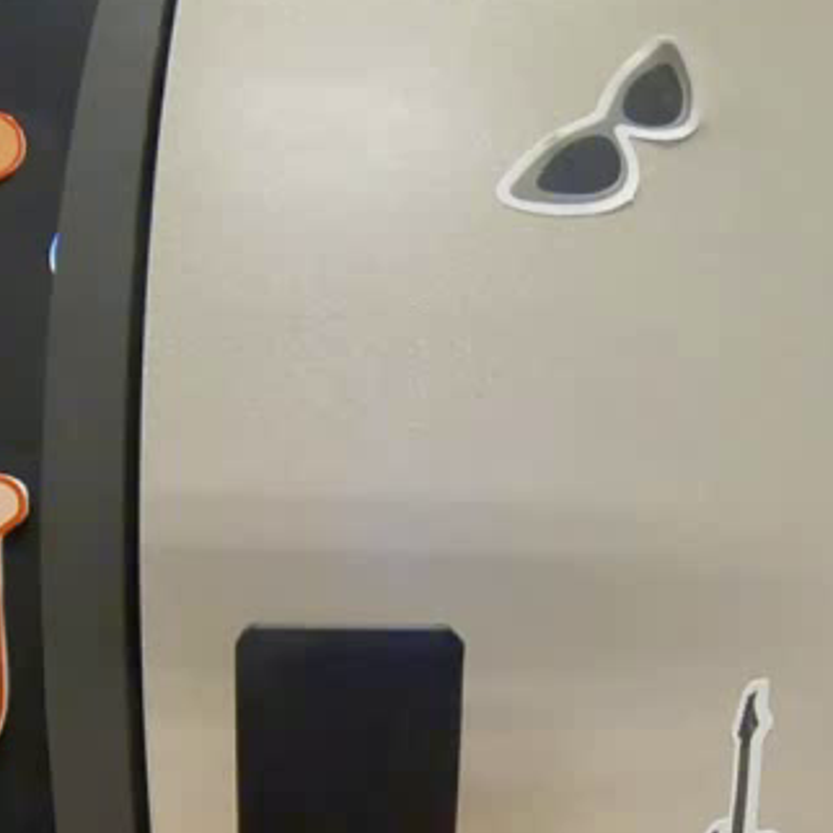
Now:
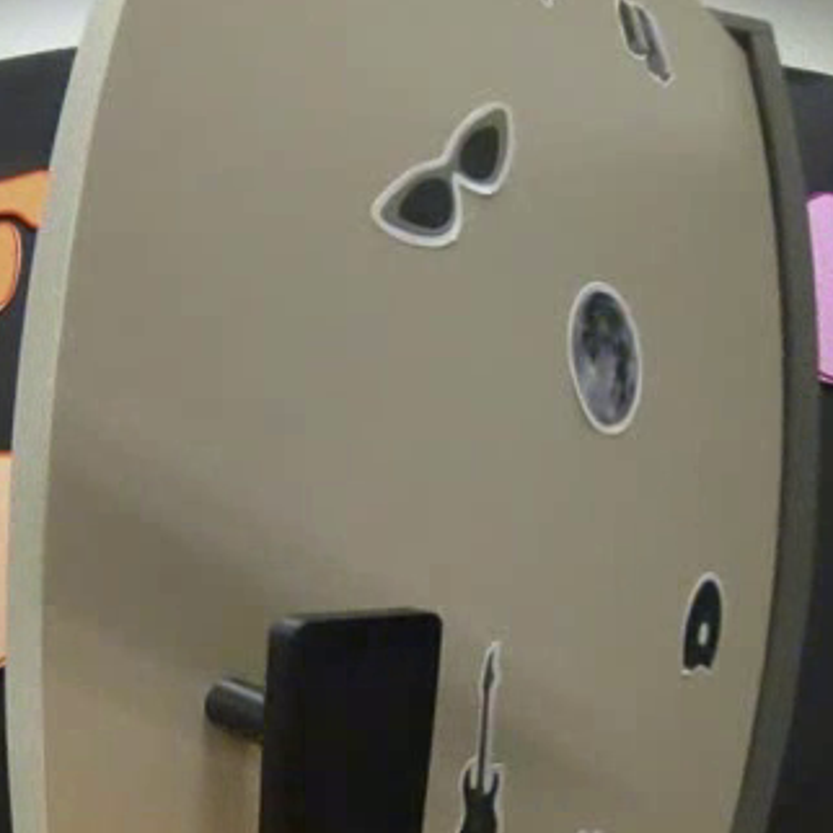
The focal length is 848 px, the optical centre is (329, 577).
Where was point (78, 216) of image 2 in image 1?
moved
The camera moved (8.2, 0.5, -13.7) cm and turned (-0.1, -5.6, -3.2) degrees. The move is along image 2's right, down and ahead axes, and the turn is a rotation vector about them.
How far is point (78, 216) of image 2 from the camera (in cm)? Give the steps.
Same point in image 1: it moved, so can't triangulate
Depth by eye ≈ 11.2 cm
